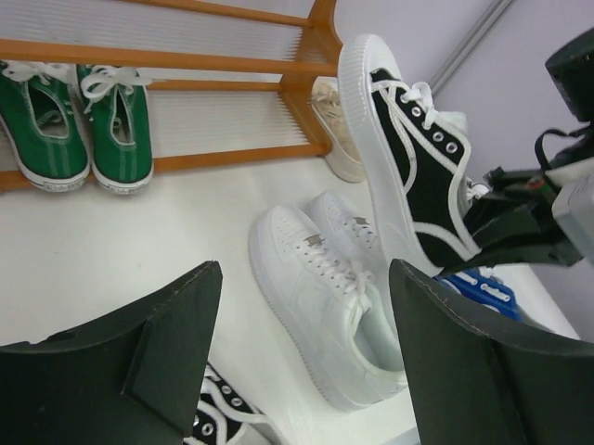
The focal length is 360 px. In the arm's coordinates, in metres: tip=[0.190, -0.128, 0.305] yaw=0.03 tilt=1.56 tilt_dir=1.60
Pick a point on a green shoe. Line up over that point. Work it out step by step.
Green shoe: at (38, 120)
Where the gripper would land: (187, 414)
Gap right in the image ≈ -0.227 m
Gap up in the image ≈ 0.247 m
Image right, in the arm's axes = (cos(yaw), sin(yaw)) = (cos(0.03), sin(0.03)) = (1.000, 0.030)
Image up, in the arm's axes = (-sin(yaw), cos(yaw)) = (-0.030, 1.000)
Move = gap right × image right + gap up × image up = -0.227 × (1.000, 0.030) + 0.247 × (-0.030, 1.000) = (-0.234, 0.240) m
Target = tip + move = (0.190, -0.128) + (-0.234, 0.240) = (-0.044, 0.112) m
Length of the move = √((-0.234)² + 0.240²) = 0.335 m
Lined up to begin with (within 0.02 m)? 0.335 ≥ 0.02, so no
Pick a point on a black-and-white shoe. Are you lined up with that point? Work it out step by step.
Black-and-white shoe: at (225, 419)
Where the gripper would land: (187, 414)
Gap right in the image ≈ 0.023 m
Gap up in the image ≈ -0.017 m
Image right, in the arm's axes = (cos(yaw), sin(yaw)) = (cos(0.03), sin(0.03)) = (1.000, 0.030)
Image up, in the arm's axes = (-sin(yaw), cos(yaw)) = (-0.030, 1.000)
Move = gap right × image right + gap up × image up = 0.023 × (1.000, 0.030) + (-0.017) × (-0.030, 1.000) = (0.024, -0.016) m
Target = tip + move = (0.190, -0.128) + (0.024, -0.016) = (0.214, -0.144) m
Length of the move = √(0.024² + (-0.016)²) = 0.029 m
Lined up (within 0.02 m)? 0.029 ≥ 0.02, so no
